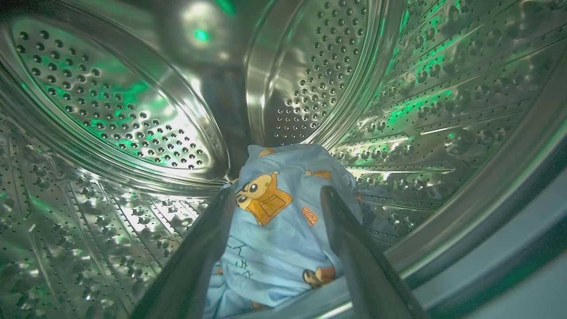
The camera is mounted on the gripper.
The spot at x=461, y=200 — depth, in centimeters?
About 12.0cm.
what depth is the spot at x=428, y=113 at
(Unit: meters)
Roughly 0.249m.
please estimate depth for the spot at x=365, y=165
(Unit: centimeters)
I'd say 31.2cm.
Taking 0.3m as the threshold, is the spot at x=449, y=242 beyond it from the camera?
no
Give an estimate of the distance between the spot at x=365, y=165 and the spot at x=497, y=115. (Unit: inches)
That's roughly 6.1in.
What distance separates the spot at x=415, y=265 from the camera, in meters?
Its depth is about 0.127m.
